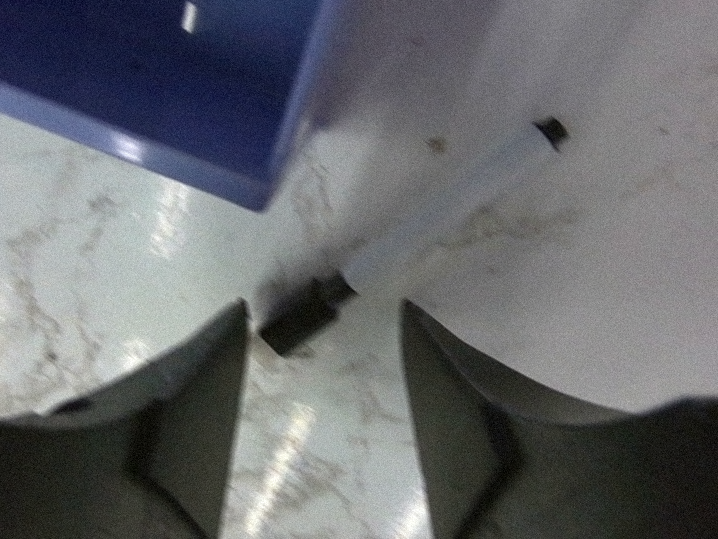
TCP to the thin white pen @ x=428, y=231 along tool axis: 1.5 cm
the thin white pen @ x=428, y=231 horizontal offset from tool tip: 3.2 cm to the right
